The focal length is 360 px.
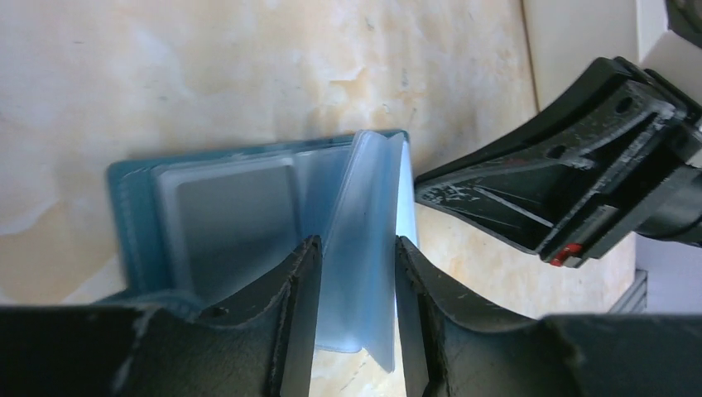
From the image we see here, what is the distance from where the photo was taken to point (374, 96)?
201 mm

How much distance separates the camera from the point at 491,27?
0.28 m

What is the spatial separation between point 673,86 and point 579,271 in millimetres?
344

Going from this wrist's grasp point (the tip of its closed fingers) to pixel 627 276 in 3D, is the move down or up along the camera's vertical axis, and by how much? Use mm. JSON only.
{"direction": "down", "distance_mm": 118}

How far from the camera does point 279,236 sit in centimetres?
16.6

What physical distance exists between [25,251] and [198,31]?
0.10 meters

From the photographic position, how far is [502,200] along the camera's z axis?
199mm

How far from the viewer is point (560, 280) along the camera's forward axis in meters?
0.41

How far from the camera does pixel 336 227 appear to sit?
0.16 m

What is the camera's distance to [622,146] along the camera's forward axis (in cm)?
16.2

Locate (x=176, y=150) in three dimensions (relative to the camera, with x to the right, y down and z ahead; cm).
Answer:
(-6.9, -1.8, 13.6)

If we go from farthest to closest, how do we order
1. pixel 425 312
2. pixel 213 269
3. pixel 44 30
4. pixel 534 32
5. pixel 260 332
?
1. pixel 534 32
2. pixel 213 269
3. pixel 44 30
4. pixel 425 312
5. pixel 260 332

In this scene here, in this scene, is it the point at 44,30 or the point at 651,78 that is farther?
the point at 651,78

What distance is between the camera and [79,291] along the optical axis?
0.390 feet

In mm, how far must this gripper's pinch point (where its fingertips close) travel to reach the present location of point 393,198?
28

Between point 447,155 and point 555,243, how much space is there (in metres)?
0.09

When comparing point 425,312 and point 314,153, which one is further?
point 314,153

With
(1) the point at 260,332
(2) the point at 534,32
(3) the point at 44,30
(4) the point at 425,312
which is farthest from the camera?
(2) the point at 534,32

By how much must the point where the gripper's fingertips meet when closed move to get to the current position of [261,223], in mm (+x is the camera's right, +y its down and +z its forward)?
(-43, -8, 10)

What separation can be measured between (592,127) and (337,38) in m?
0.13

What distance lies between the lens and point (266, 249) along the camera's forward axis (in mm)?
162

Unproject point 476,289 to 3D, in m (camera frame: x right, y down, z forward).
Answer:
(0.096, 0.074, 0.288)

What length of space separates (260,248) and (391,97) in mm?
116

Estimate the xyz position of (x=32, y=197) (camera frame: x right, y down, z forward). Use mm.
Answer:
(-101, 0, 110)

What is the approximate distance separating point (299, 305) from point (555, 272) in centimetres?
38.9

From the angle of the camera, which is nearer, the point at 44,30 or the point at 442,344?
the point at 442,344

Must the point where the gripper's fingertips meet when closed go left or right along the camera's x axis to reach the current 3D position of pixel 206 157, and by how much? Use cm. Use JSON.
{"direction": "left", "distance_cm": 6.0}
